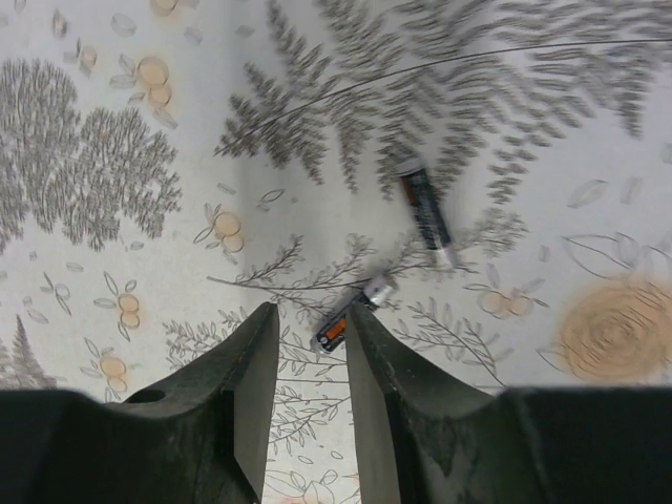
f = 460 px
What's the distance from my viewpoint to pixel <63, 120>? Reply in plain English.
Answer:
The distance from the camera to pixel <63, 120> is 167mm.
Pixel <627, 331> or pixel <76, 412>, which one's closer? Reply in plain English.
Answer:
Checking pixel <76, 412> against pixel <627, 331>, the one with less depth is pixel <76, 412>.
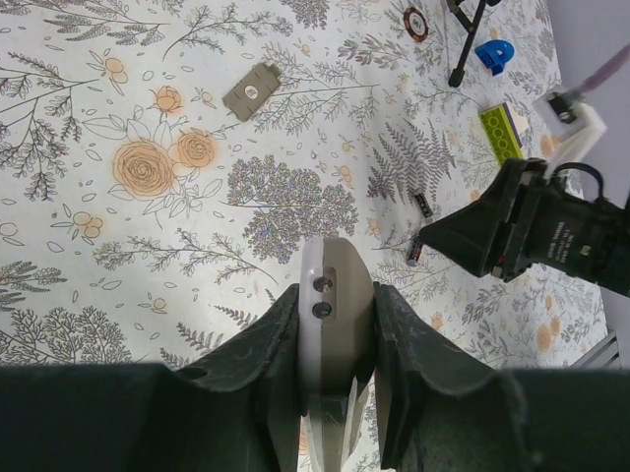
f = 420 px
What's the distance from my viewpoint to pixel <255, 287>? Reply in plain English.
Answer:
The distance from the camera to pixel <255, 287> is 337mm.
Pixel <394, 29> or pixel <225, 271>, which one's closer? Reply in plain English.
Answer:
Checking pixel <225, 271> against pixel <394, 29>, the one with less depth is pixel <225, 271>.
